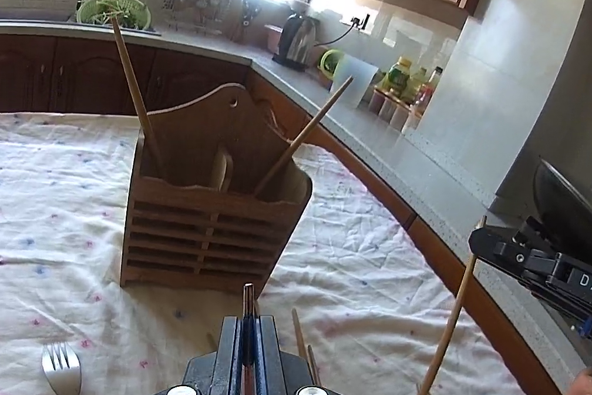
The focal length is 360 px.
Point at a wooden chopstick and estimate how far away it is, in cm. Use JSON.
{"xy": [302, 136], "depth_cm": 33.3}
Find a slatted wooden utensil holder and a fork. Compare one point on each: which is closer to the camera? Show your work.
Slatted wooden utensil holder: at (197, 228), depth ≈ 30.2 cm
Fork: at (60, 361), depth ≈ 23.3 cm
Comparison: 23.3 < 30.2
Closer to the camera: fork
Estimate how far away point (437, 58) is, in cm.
110.9
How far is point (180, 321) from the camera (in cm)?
31.5
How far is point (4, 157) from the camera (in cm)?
41.1
